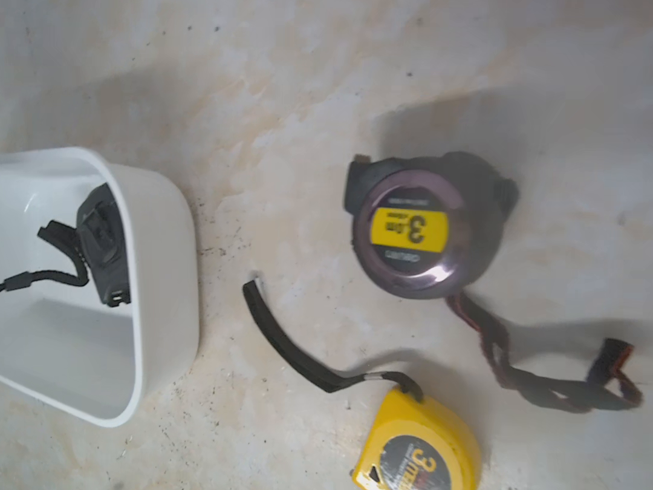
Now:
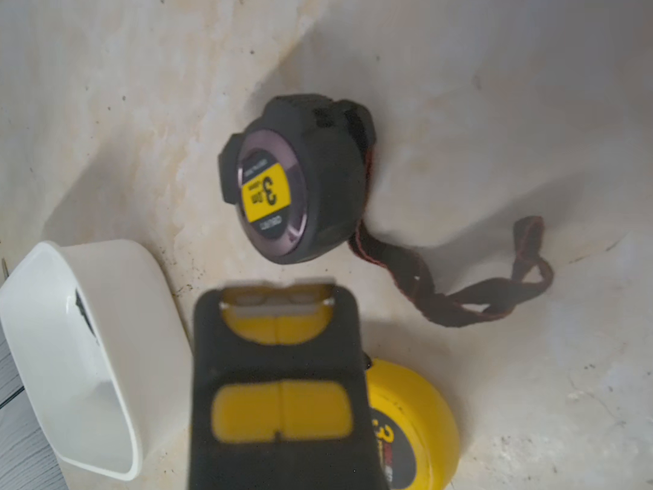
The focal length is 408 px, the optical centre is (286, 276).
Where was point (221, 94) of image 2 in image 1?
[352, 92]
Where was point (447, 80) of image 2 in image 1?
[597, 203]
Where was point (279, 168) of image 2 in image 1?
[442, 217]
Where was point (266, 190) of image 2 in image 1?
[412, 227]
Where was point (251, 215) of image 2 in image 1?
[378, 238]
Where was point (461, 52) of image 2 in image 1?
[620, 189]
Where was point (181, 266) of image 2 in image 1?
[220, 228]
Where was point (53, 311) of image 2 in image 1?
[14, 206]
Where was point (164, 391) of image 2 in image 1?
[173, 349]
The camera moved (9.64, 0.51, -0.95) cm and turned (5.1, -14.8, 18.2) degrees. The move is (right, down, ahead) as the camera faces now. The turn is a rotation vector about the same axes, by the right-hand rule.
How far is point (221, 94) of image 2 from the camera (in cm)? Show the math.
In image 1: (352, 92)
Lens distortion: small, but non-square pixels can throw off triangulation
Depth by eye ≈ 21.8 cm
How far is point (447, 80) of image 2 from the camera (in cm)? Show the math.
In image 1: (597, 203)
Lens distortion: small, but non-square pixels can throw off triangulation
Depth by eye ≈ 14.4 cm
